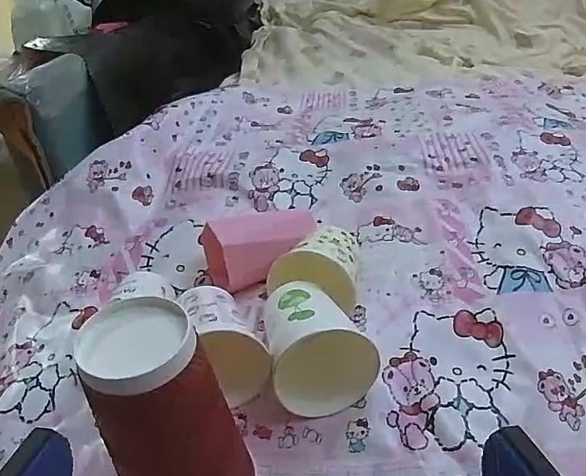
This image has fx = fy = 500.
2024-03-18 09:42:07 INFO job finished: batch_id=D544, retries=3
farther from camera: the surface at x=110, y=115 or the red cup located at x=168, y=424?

The surface at x=110, y=115 is further.

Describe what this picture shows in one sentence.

Several patterned paper cups, a pink block-like object and a dark red cylinder with a white top sit on a bed covered with a pink and white cartoon-cat sheet.

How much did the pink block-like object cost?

I can't tell its price from the photo.

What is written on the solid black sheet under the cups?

The sheet under the cups isn't black; it's pink and white with cartoon characters.

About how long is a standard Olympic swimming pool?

An Olympic swimming pool is 50 metres long.

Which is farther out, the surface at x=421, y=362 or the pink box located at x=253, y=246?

Looks like the pink box located at x=253, y=246.

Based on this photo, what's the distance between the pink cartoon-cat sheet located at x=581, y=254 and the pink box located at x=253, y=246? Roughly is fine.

I'd say 30 centimetres.

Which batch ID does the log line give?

D544

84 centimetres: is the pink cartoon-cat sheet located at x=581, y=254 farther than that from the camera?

no

